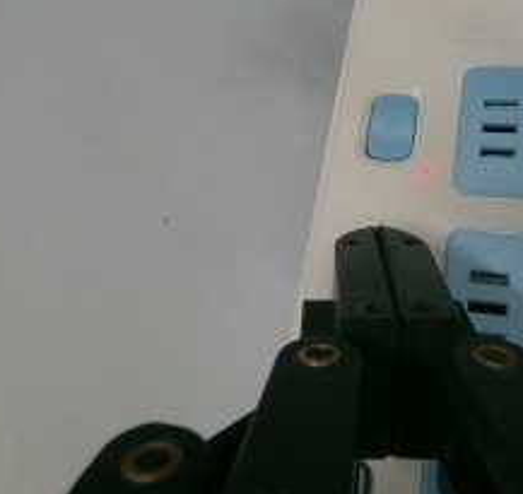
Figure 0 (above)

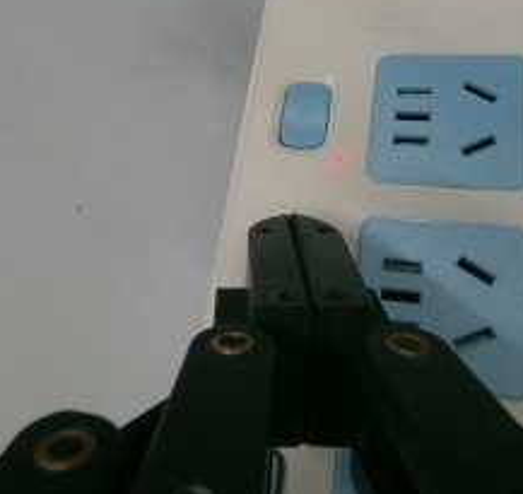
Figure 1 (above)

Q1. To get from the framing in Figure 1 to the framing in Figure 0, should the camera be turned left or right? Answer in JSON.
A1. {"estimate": "left"}

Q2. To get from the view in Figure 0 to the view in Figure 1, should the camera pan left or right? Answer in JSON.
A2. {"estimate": "right"}

